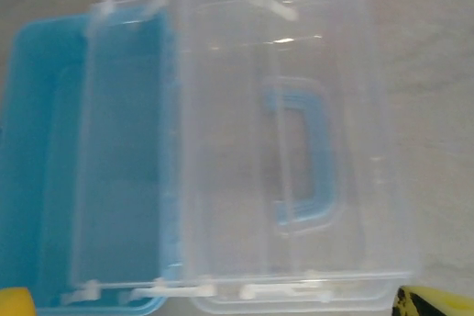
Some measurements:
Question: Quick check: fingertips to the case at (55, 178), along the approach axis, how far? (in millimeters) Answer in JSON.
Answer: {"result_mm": 256}

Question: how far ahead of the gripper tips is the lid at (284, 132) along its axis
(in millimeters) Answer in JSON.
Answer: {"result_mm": 260}

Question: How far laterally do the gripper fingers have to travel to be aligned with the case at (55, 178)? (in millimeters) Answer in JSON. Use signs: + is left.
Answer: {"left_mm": 157}

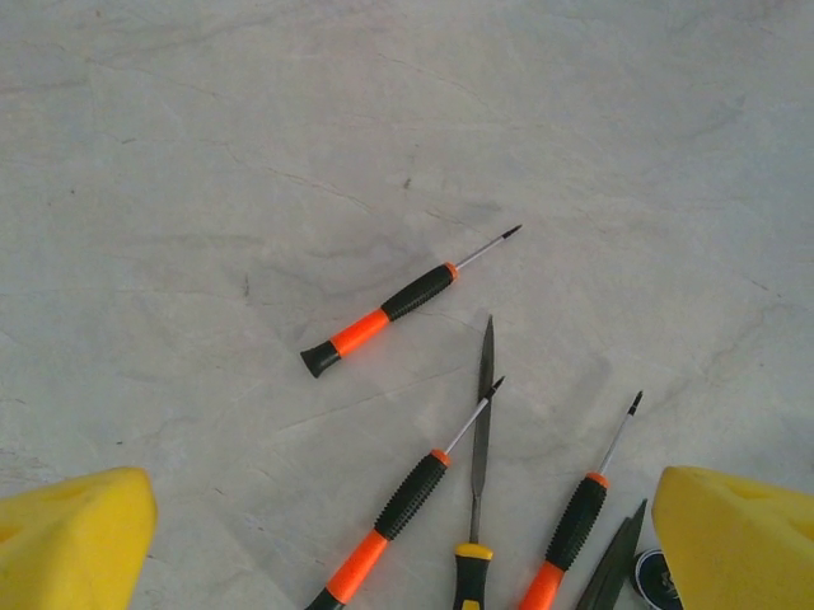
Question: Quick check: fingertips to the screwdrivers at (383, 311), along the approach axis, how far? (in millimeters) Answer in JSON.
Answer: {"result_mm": 169}

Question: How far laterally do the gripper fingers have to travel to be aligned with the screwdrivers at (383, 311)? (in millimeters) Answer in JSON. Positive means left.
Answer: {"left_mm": 9}

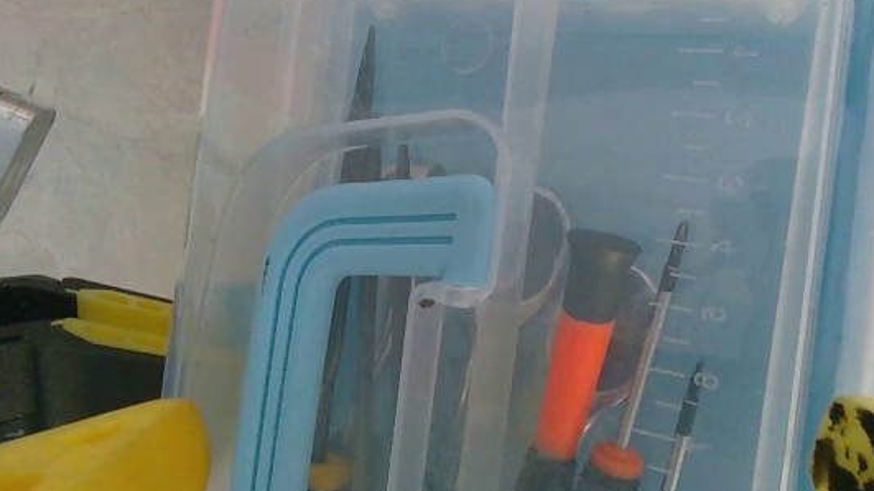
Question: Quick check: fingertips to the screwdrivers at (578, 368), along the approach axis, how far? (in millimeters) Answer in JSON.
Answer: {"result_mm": 37}

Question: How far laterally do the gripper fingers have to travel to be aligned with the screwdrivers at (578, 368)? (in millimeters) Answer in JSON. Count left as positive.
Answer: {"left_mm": -14}

